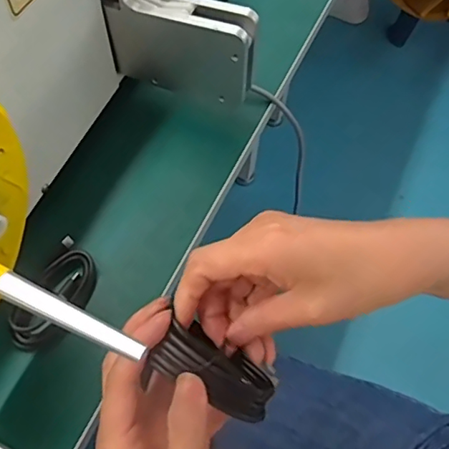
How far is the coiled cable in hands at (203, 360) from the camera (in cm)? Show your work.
Edges: (150, 349), (275, 392)
True span ~ 6.9 cm
Apparent span = sqrt((275 - 150)**2 + (392 - 349)**2) = 132 px
Focal length ~ 530 px
Distance = focal length * true span / apparent span = 530 * 6.9 / 132 = 27.7 cm
